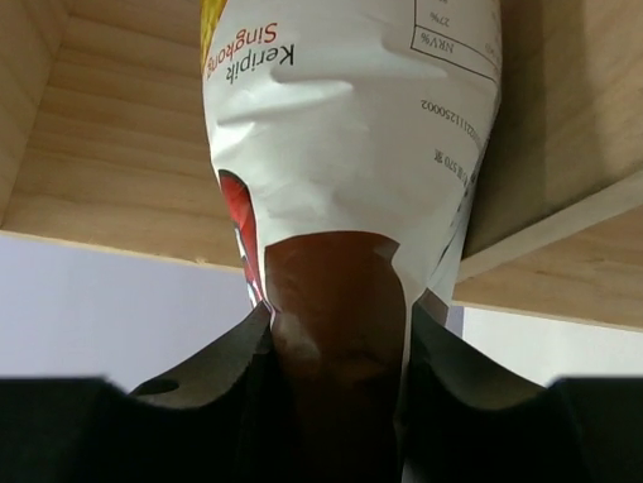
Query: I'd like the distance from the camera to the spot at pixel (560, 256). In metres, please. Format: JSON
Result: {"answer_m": 0.288}
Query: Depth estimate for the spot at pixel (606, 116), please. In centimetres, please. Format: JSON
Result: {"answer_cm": 11.1}
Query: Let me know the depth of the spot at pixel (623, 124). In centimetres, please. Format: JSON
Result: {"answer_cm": 10.6}
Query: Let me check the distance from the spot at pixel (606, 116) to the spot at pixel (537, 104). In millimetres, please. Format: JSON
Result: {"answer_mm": 33}
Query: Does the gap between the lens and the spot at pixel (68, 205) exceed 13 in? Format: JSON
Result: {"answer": false}
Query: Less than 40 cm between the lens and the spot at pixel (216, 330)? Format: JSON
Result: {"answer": false}
